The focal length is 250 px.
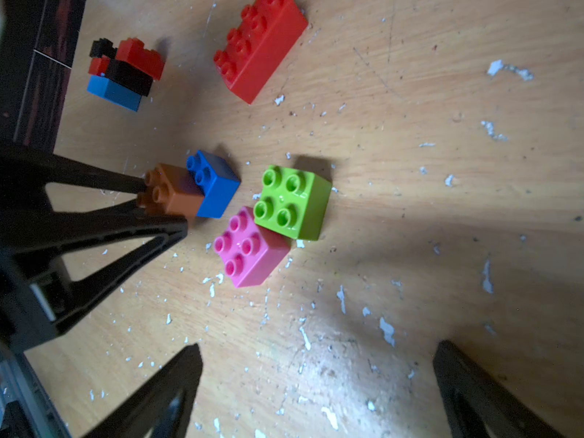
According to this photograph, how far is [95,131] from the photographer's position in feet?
1.218

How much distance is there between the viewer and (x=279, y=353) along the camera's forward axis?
0.137 m

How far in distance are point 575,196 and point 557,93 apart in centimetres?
3.6

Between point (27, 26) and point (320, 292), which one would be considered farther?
point (27, 26)

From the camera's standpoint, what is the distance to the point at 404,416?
98 millimetres

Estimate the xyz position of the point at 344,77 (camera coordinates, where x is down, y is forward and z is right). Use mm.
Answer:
(-74, 136, 30)

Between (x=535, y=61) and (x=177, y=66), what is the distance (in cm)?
27.9

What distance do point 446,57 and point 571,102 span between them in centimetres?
4.9

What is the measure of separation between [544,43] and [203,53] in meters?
0.239

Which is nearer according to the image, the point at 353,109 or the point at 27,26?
the point at 353,109

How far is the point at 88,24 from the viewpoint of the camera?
18.99 inches

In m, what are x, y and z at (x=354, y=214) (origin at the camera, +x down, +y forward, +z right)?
(-0.002, 0.122, 0.032)

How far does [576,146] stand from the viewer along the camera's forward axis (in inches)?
3.02

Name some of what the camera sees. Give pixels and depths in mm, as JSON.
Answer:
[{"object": "pink brick", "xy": [249, 247], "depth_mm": 134}]

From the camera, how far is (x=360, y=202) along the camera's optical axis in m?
0.120

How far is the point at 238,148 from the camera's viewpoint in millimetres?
181

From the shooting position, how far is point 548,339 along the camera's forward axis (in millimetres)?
75

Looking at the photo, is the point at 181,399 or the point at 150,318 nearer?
the point at 181,399
